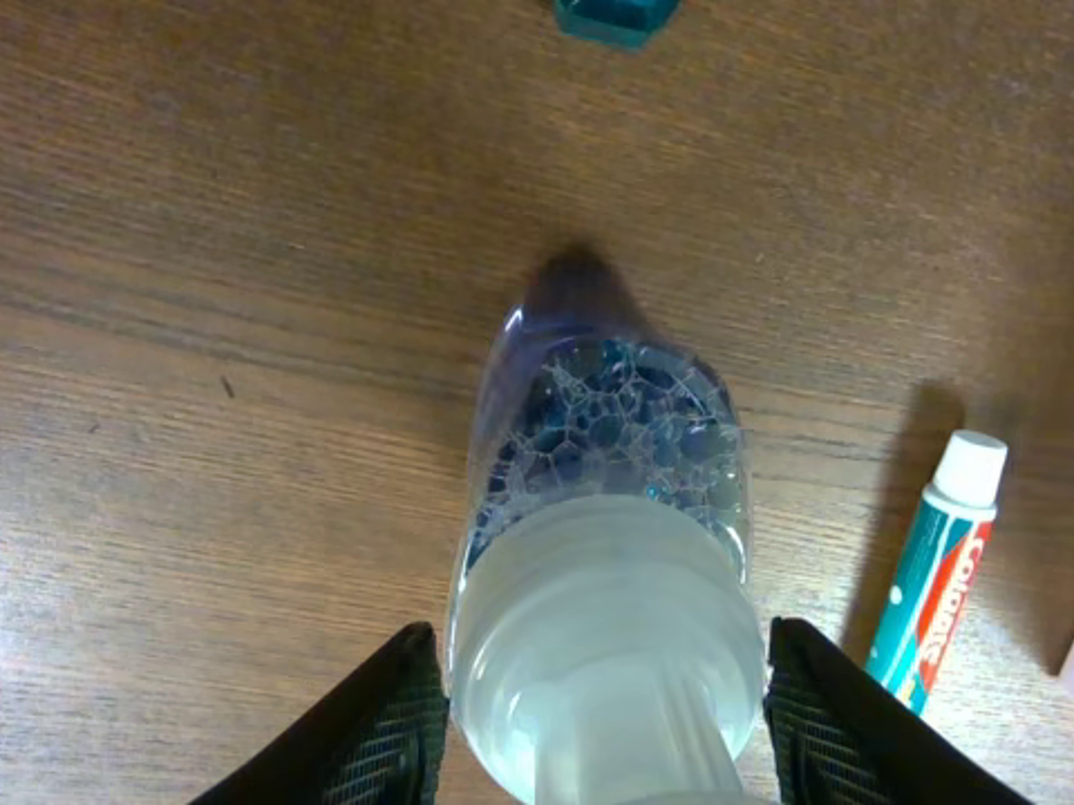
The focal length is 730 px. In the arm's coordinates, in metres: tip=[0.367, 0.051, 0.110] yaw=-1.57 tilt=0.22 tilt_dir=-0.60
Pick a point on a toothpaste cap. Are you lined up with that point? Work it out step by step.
Toothpaste cap: at (972, 466)
Where the gripper would land: (557, 407)
Error right in the image ≈ 0.124 m
Error up in the image ≈ -0.018 m
Image right, in the arm's axes = (cos(yaw), sin(yaw)) = (cos(-1.57), sin(-1.57)) = (0.001, -1.000)
Image up, in the arm's axes = (-sin(yaw), cos(yaw)) = (1.000, 0.001)
Move = error right · image right + error up · image up = 0.124 · (0.001, -1.000) + (-0.018) · (1.000, 0.001) = (-0.018, -0.124) m
Target = tip + move = (0.367, 0.051) + (-0.018, -0.124) = (0.349, -0.073) m
Distance to move = √((-0.018)² + (-0.124)²) = 0.125 m
Lined up (within 0.02 m)? 0.125 ≥ 0.02, so no
